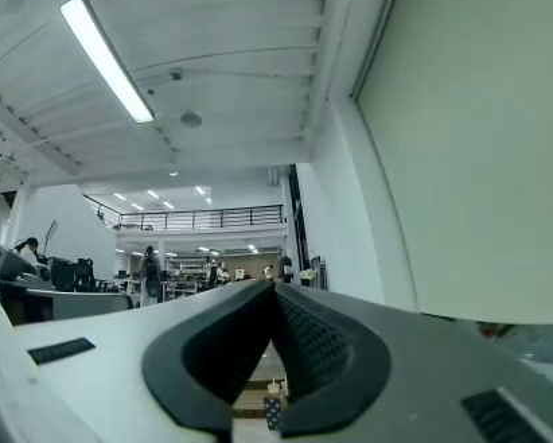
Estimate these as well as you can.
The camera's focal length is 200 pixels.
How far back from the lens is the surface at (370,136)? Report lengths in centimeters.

It's roughly 131.2 cm from the lens.

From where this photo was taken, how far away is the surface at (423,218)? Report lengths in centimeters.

It's roughly 94.0 cm from the lens.

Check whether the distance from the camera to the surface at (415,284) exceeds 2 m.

No.

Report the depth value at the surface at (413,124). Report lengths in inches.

Roughly 33.7 in.

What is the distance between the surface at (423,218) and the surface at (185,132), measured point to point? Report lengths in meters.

About 2.333 m.

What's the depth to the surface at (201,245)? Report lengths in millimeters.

It's roughly 4457 mm from the lens.

